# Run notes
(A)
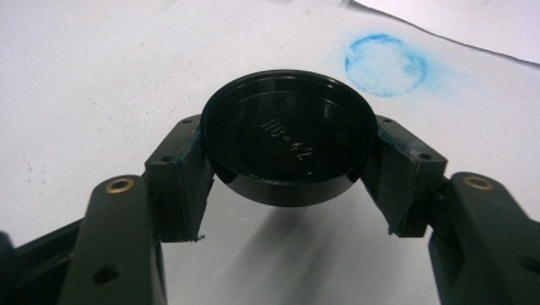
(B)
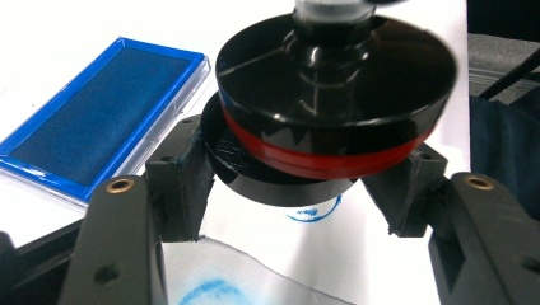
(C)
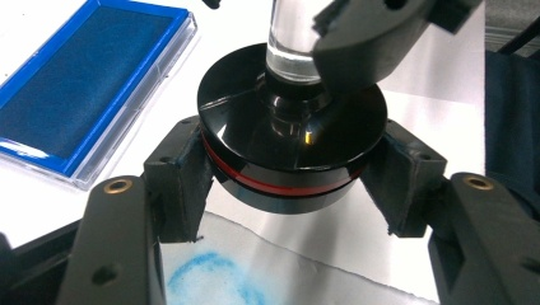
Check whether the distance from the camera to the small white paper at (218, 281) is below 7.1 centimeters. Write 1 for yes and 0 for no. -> 0
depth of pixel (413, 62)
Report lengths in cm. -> 17.3
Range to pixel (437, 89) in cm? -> 16.2
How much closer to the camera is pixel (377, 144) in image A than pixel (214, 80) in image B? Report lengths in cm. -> 14.5
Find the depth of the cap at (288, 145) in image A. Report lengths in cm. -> 8.5
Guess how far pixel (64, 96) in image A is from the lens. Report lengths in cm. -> 18.9
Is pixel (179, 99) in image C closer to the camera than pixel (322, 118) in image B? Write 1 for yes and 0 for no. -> 0
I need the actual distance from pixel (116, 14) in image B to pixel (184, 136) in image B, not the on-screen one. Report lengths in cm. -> 28.5
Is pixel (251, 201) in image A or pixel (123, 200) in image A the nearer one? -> pixel (123, 200) in image A
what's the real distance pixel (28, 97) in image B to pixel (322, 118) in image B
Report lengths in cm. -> 27.0
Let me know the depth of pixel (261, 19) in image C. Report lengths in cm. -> 20.6
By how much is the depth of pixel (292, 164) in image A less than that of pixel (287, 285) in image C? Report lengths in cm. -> 4.0
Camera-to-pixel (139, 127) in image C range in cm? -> 16.9
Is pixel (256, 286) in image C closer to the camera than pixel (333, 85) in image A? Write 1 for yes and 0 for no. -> 0
